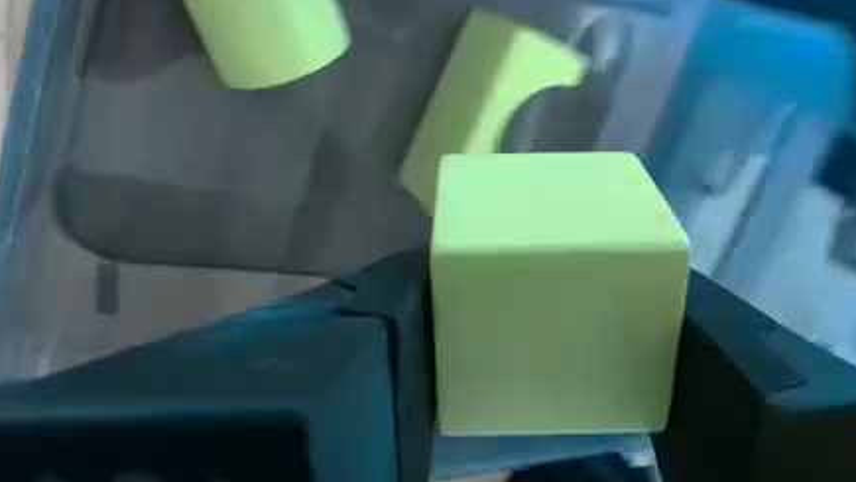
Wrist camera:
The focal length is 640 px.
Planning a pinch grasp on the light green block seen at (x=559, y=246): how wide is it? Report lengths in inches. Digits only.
1.2

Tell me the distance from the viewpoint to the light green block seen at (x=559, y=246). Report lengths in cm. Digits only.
7.5

